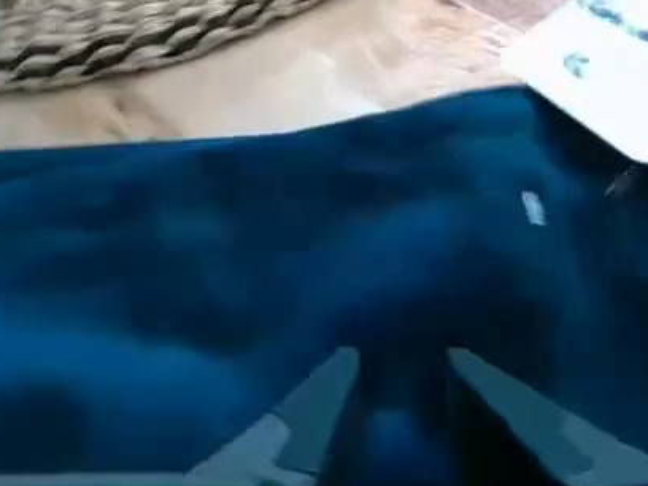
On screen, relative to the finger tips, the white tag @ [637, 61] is higher.
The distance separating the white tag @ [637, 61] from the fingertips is 10.0 cm.
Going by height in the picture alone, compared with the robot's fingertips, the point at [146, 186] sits higher.
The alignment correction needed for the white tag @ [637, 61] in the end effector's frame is 6.1 cm right and 6.3 cm up.
